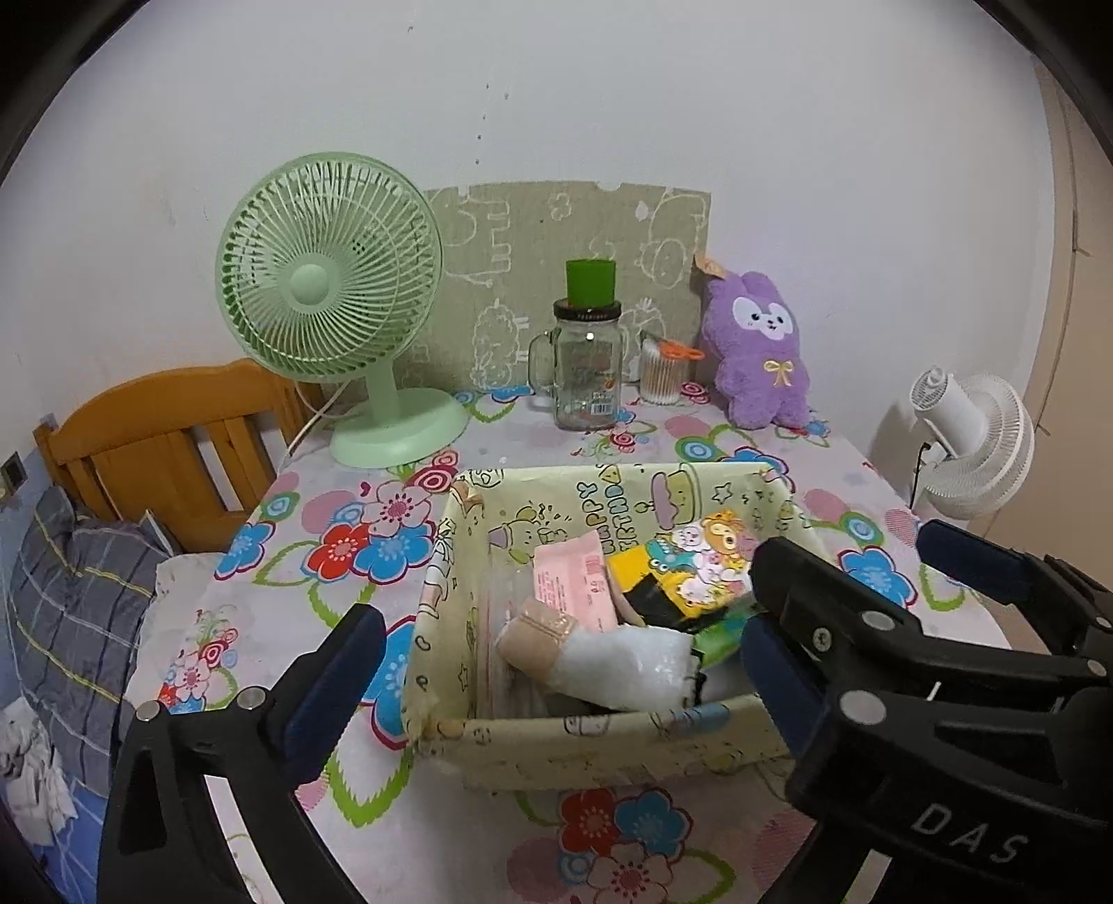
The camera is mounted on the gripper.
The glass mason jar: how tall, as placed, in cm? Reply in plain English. As it sits, the glass mason jar is 12.9 centimeters tall.
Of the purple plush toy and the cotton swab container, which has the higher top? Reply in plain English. The one that's taller is the purple plush toy.
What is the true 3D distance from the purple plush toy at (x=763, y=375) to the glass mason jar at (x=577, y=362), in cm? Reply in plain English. The 3D distance between the purple plush toy at (x=763, y=375) and the glass mason jar at (x=577, y=362) comes to 22.6 centimeters.
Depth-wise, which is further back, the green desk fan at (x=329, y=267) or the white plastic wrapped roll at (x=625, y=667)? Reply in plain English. Between the white plastic wrapped roll at (x=625, y=667) and the green desk fan at (x=329, y=267), the one that lies farther from the camera is the green desk fan.
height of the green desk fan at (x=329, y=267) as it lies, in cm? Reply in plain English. The green desk fan at (x=329, y=267) stands 30.6 centimeters high.
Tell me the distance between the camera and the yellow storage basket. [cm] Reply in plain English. Relative to the camera, the yellow storage basket sits at a depth of 25.5 centimeters.
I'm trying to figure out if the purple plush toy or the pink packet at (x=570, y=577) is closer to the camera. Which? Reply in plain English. Out of the purple plush toy and the pink packet at (x=570, y=577), closest to the camera is the pink packet.
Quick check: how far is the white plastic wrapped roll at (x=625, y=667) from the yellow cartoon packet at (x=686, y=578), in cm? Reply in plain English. Measured in 3D, the distance from the white plastic wrapped roll at (x=625, y=667) to the yellow cartoon packet at (x=686, y=578) is 5.7 centimeters.
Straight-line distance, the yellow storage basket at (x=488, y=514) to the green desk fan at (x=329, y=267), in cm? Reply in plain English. Measured point to point, the yellow storage basket at (x=488, y=514) and the green desk fan at (x=329, y=267) are 23.6 centimeters apart.
